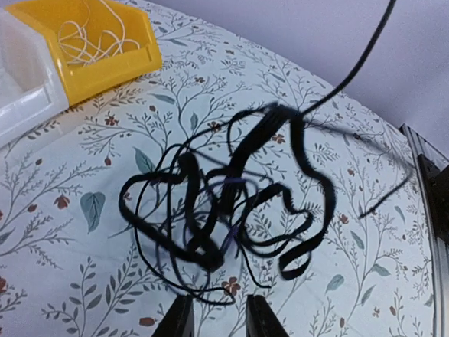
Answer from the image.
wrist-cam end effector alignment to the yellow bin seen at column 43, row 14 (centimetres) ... left: 22.3, then up: 16.7
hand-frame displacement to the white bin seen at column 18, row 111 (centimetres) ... left: 15.8, then up: 6.3, then forward: 10.1
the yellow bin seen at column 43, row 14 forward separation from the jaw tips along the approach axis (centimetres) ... 23.5
